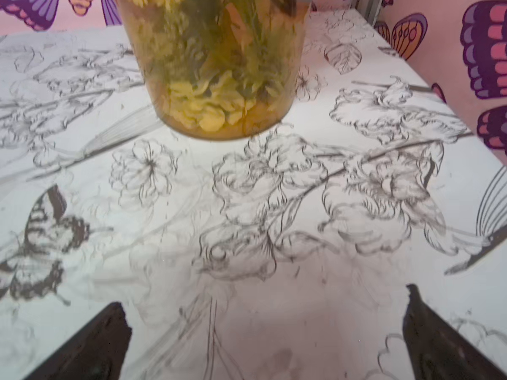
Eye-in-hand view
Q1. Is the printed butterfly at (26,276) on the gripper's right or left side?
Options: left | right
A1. left

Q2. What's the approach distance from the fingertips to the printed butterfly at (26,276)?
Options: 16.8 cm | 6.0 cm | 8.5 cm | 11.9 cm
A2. 6.0 cm

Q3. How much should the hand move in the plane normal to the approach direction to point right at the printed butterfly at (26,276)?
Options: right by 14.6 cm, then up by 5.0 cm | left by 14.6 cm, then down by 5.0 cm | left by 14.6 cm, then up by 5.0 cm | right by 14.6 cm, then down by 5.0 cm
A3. left by 14.6 cm, then down by 5.0 cm

